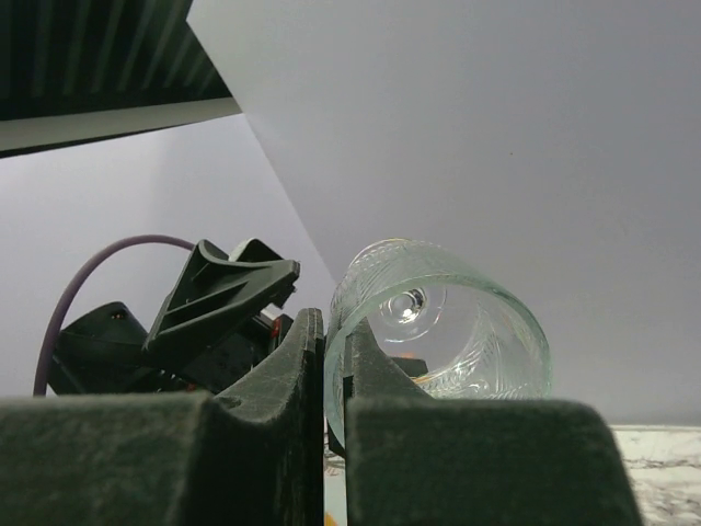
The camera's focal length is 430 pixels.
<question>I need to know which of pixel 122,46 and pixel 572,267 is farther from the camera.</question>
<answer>pixel 122,46</answer>
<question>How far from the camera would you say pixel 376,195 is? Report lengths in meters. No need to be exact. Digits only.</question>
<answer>0.89</answer>
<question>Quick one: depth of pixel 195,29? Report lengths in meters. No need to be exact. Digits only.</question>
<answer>1.08</answer>
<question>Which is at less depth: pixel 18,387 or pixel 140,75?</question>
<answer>pixel 18,387</answer>
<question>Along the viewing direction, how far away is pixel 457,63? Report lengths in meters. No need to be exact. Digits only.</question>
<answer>0.67</answer>
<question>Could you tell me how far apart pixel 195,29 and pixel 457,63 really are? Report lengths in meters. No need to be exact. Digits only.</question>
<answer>0.76</answer>
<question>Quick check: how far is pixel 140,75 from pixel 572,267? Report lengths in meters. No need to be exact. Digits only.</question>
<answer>2.81</answer>
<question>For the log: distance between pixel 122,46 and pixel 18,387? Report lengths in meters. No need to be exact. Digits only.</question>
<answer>2.32</answer>
